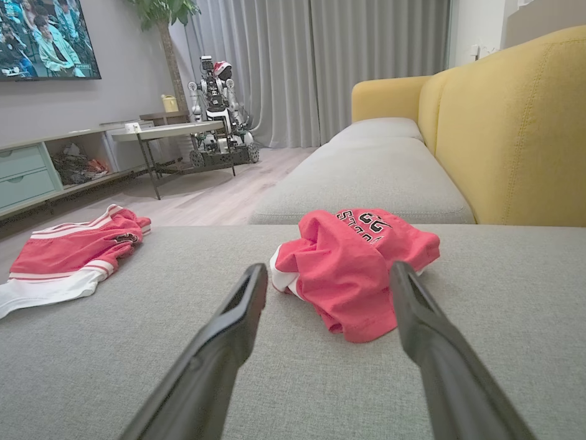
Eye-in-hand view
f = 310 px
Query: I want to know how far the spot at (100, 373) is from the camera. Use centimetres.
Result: 30.2 centimetres
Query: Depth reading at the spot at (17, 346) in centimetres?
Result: 35.6 centimetres
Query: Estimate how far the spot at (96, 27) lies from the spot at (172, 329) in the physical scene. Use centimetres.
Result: 336.8 centimetres
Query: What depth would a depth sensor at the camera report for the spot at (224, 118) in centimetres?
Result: 294.5 centimetres
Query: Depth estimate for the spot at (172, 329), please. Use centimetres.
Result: 33.4 centimetres
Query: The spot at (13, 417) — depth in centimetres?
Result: 28.1 centimetres
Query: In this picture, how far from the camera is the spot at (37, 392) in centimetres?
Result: 29.8 centimetres
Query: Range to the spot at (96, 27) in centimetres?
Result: 274.7 centimetres
